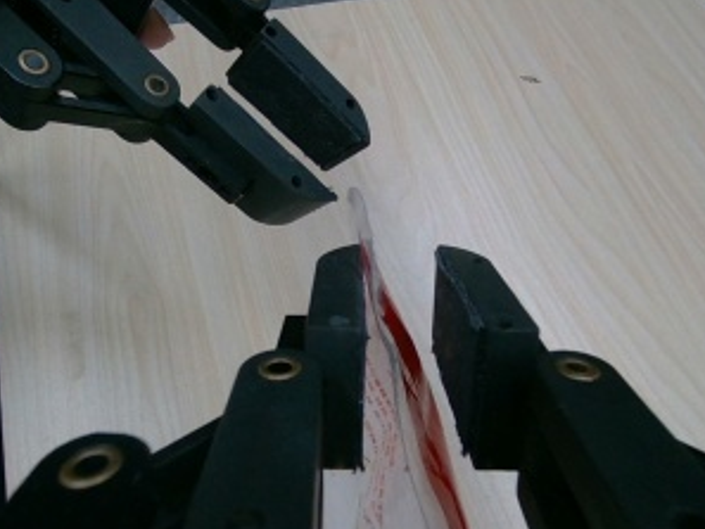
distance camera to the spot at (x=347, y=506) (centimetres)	25.4
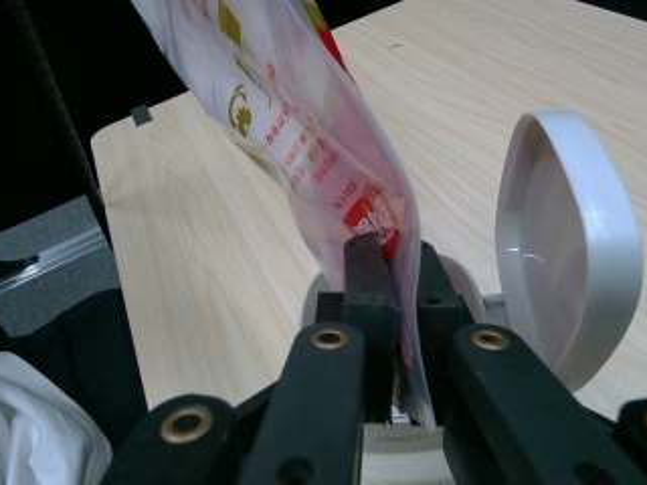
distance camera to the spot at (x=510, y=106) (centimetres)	41.1
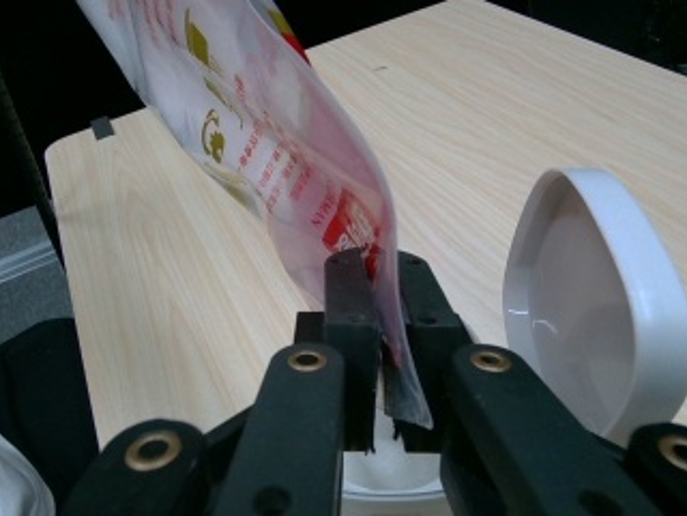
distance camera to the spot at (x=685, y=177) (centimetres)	37.2
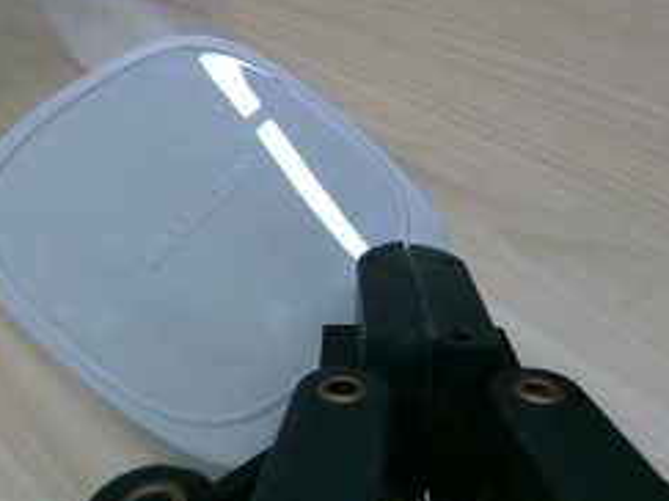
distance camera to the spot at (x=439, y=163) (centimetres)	29.5
